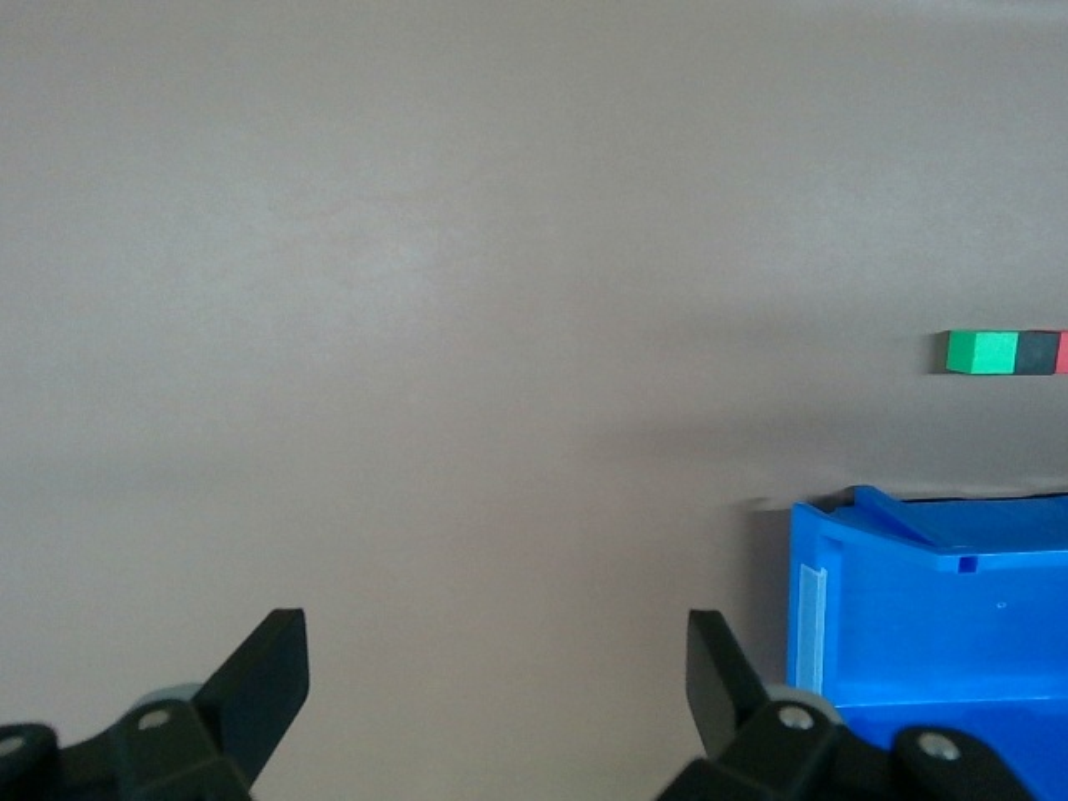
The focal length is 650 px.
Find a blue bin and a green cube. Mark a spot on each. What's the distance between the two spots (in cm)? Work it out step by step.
Blue bin: at (928, 604), depth ≈ 59.7 cm
Green cube: at (977, 351), depth ≈ 53.1 cm
Difference in the image plane ≈ 23.0 cm
Depth difference = 59.7 − 53.1 = 6.6 cm
Straight-line distance = √(difference in the image plane² + depth difference²) = √(23.0² + 6.6²) = 23.9 cm
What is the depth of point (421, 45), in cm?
52.8
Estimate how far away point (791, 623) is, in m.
0.570
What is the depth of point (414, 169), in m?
0.545
